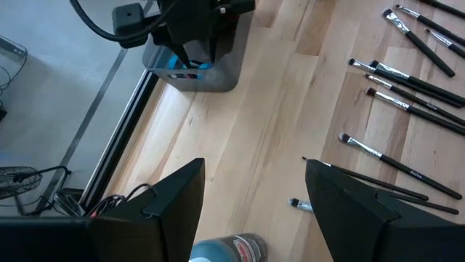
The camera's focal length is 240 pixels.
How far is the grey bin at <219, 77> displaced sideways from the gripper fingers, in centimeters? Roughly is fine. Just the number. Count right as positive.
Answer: -3
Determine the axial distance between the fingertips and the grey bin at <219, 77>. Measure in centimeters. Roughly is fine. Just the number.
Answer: 26
